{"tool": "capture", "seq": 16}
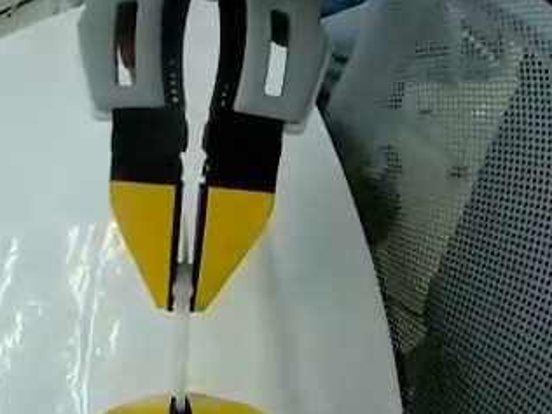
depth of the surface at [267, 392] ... 7 in.
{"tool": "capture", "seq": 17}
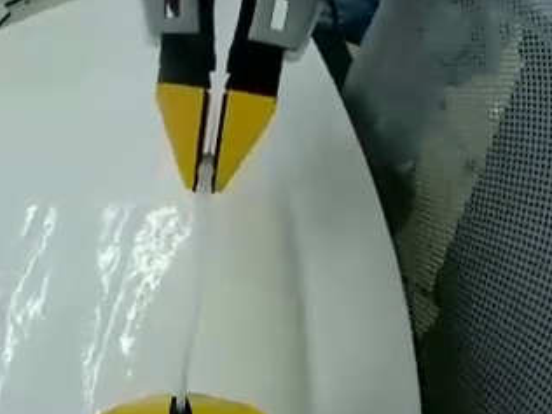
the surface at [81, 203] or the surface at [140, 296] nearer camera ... The surface at [140, 296].
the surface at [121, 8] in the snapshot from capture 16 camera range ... 5 in.
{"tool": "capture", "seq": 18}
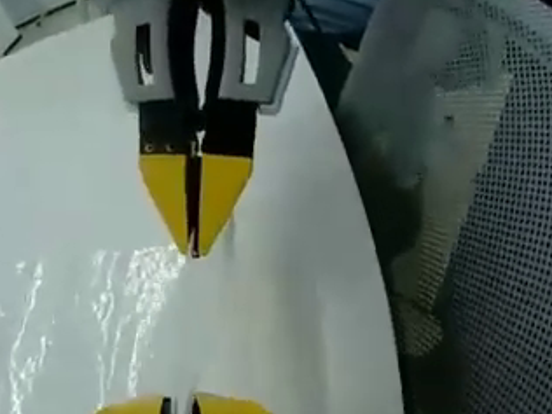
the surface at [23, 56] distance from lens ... 25 in.
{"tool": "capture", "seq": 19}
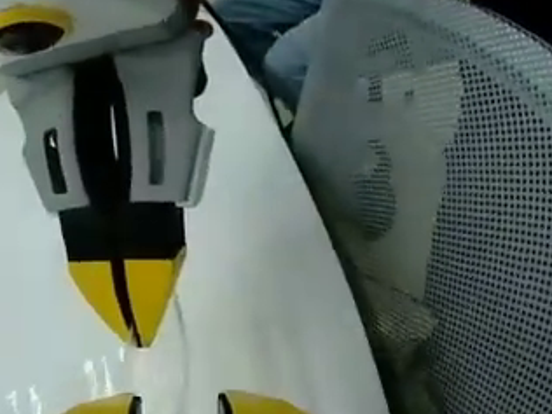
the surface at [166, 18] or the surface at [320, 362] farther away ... The surface at [320, 362].
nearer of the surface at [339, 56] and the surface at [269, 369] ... The surface at [269, 369].
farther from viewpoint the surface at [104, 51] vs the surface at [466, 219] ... The surface at [466, 219].
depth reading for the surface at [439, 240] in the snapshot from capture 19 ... 8 in.
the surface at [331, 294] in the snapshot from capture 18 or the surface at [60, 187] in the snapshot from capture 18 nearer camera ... The surface at [331, 294] in the snapshot from capture 18.
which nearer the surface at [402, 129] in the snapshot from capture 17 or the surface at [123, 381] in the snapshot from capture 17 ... The surface at [123, 381] in the snapshot from capture 17.
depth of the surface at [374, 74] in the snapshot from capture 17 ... 11 in.
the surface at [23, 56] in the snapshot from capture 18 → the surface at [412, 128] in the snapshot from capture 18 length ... 32 in.
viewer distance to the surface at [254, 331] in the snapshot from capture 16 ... 8 in.
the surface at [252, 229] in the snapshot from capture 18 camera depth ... 10 in.
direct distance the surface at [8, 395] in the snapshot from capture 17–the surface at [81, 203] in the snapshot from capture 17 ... 6 in.
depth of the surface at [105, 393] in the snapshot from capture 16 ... 7 in.
